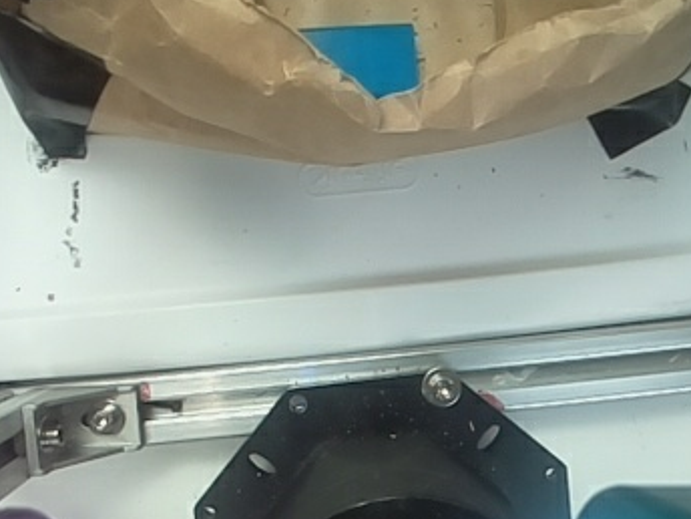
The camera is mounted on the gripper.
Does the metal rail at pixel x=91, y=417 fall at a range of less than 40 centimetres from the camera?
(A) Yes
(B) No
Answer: A
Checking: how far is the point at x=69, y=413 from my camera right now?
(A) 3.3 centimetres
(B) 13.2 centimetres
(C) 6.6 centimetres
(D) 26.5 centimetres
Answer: D
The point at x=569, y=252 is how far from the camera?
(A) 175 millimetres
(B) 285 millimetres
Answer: B
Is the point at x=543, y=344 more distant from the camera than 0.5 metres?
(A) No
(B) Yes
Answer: A
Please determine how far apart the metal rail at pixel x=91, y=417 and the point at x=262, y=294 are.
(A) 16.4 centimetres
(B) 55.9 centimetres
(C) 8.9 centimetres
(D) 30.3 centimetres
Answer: C
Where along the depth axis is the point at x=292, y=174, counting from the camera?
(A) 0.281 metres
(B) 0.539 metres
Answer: A
